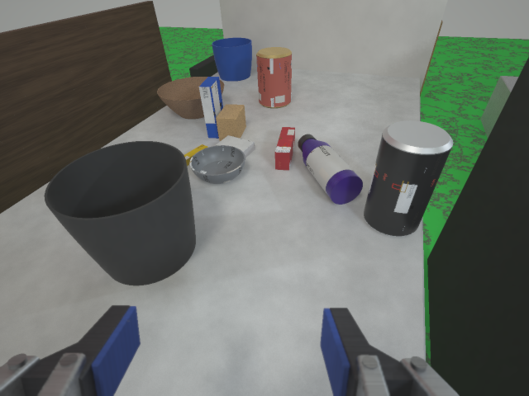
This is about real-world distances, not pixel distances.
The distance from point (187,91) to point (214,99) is 19.8 centimeters.
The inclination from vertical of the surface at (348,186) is 0°.
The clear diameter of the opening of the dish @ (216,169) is 8.1 centimeters.
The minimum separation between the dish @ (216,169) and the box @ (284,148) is 4.6 centimeters.
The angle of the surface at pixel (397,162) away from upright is 0°.
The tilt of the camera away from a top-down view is 50°.
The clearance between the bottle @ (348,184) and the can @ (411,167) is 1.5 centimeters.
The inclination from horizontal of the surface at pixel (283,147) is 0°.
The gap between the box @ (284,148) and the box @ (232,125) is 8.1 centimeters.
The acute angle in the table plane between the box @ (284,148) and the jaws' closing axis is 79°.
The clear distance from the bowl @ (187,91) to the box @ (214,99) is 2.1 centimeters.
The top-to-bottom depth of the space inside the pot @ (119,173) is 10.3 centimeters.
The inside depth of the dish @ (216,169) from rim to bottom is 2.2 centimeters.
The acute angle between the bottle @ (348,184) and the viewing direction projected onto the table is 15°.
